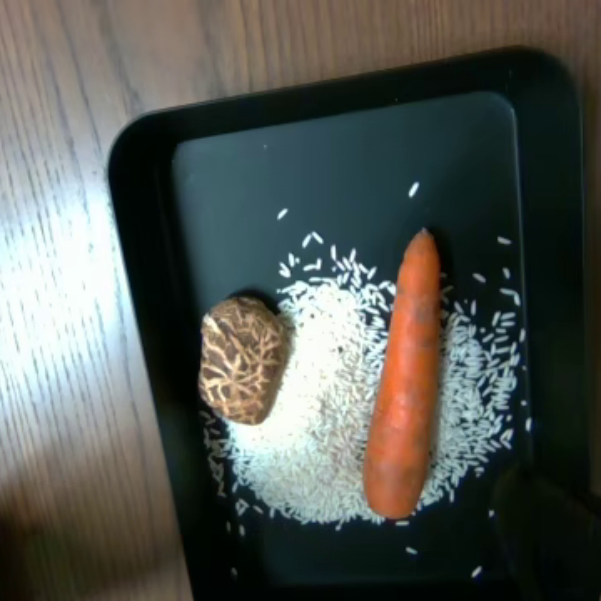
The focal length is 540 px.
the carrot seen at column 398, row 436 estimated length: 13 cm.
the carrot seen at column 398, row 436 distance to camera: 25 cm.
